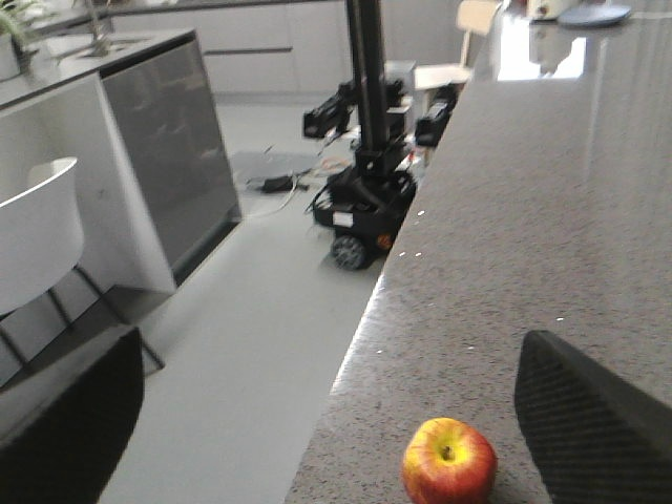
(1) Estimate the distance between the camera and the spot at (483, 289). Report lengths in meters. No need to be exact. Just the number.
Solution: 0.6
(2) What's the extra depth of the spot at (86, 76) beyond the spot at (644, 402) (meters)? No need to be exact. Just the number.
Solution: 1.6
(3) i need the depth for the spot at (297, 295)
Report lengths in meters. No need to be exact. Just the number.
Solution: 2.1
(4) From the spot at (594, 300), how far is the spot at (334, 216) (meters)? No need to be exact. Just the number.
Solution: 1.6
